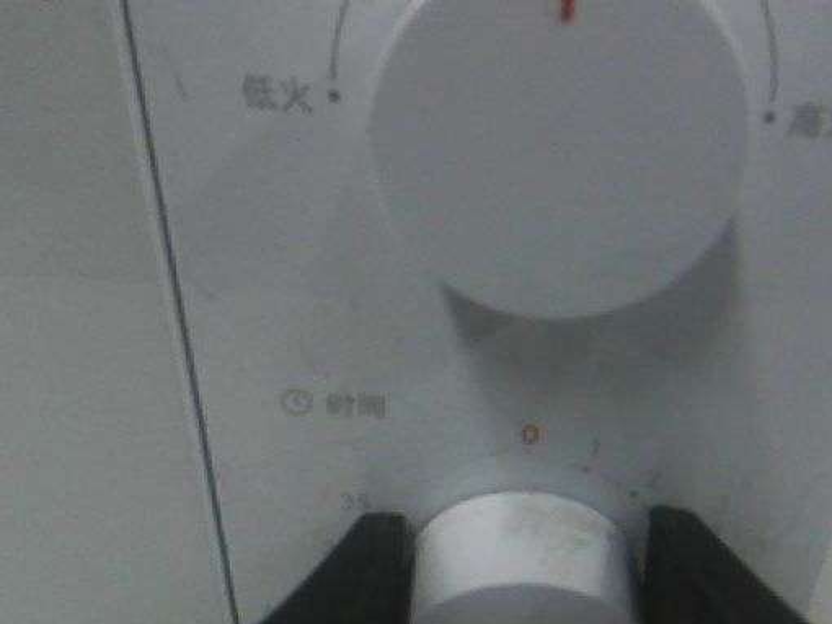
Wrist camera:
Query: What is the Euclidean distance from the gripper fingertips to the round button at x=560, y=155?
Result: Roughly 6.7 centimeters.
